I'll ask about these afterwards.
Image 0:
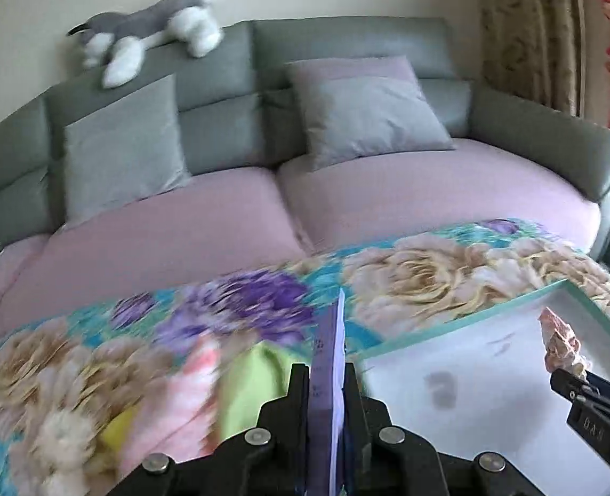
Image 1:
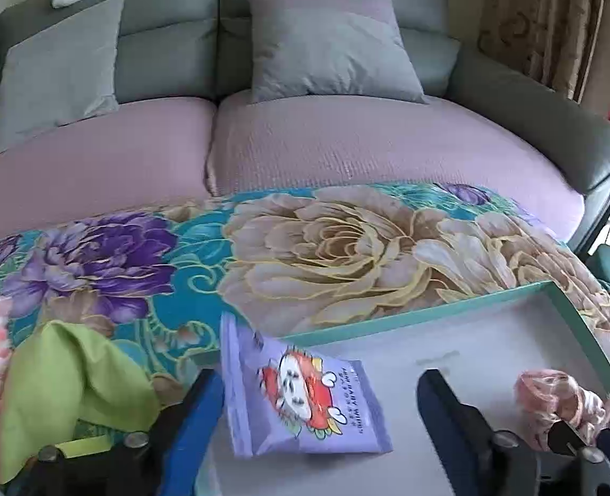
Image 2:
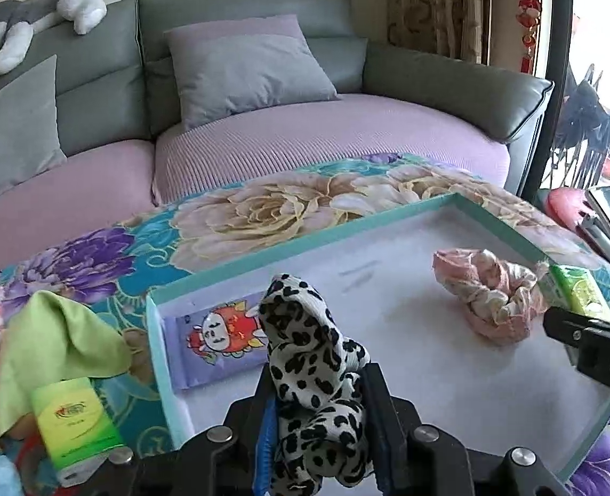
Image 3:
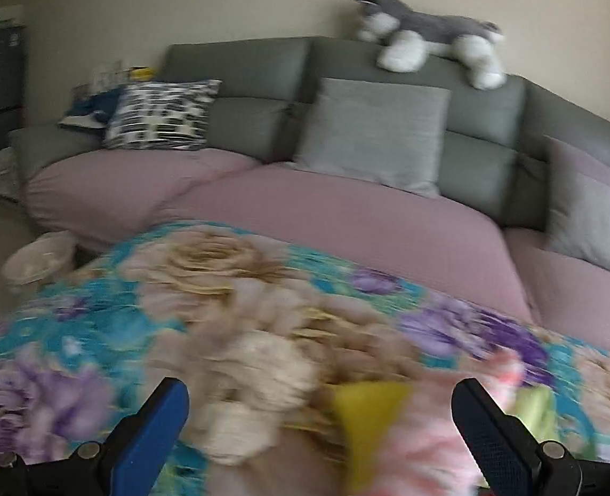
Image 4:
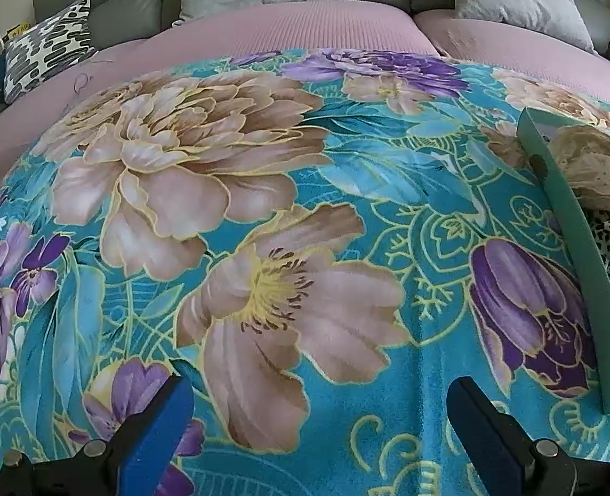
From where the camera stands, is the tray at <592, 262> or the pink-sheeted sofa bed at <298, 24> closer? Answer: The tray
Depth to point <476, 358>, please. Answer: 12.9cm
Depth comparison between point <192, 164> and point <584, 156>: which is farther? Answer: Point <192, 164>
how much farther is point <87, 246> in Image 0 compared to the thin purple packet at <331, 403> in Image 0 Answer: 53.6cm
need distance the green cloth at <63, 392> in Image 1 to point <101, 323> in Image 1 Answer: 7.6cm
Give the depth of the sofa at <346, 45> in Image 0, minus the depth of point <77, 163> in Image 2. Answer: 34.8cm
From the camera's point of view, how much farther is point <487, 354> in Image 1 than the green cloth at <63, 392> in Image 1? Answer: 6.0cm
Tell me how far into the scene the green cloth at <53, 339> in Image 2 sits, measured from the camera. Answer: 17.7cm
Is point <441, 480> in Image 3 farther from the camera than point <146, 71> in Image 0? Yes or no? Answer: No
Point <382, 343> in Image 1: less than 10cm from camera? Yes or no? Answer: No
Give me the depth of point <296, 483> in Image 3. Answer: 18.4cm
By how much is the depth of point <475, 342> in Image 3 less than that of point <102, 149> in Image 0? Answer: 45.3cm
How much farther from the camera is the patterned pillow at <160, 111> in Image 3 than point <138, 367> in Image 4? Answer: 88.9cm
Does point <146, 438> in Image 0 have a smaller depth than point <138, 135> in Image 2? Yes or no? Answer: Yes
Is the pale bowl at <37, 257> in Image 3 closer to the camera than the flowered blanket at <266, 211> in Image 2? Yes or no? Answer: No
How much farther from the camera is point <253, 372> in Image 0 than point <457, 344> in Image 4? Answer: 12.2cm
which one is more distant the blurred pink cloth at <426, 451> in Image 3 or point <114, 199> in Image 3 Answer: Point <114, 199> in Image 3
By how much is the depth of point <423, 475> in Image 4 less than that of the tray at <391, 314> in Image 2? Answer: 12.0cm
